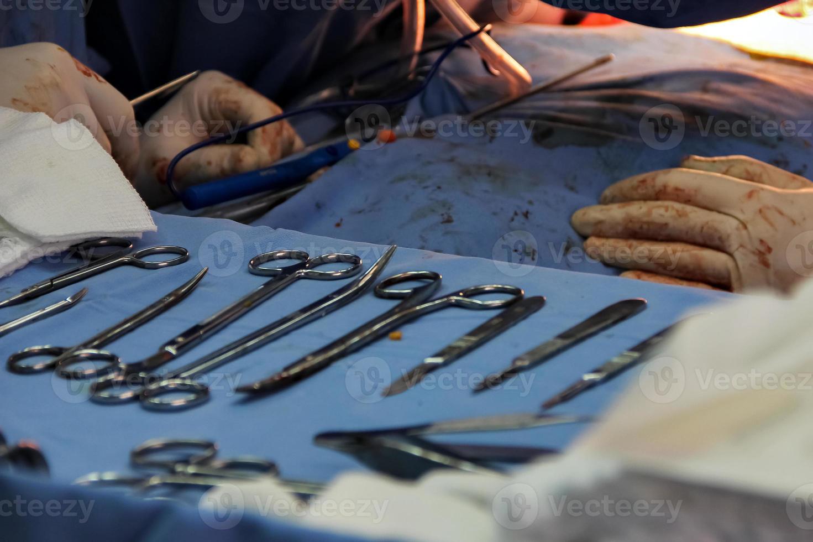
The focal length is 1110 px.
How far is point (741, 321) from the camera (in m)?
0.500
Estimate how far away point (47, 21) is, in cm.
90.8
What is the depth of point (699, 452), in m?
0.472
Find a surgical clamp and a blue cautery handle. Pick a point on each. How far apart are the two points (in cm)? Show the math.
Surgical clamp: pixel (235, 350), depth ≈ 57.3 cm
Blue cautery handle: pixel (267, 177), depth ≈ 87.9 cm
Offset across the image ≈ 11.8 cm
Depth offset = 87.9 - 57.3 = 30.6 cm
Distance = sqrt(offset across the image^2 + depth offset^2) = sqrt(11.8^2 + 30.6^2) = 32.8 cm
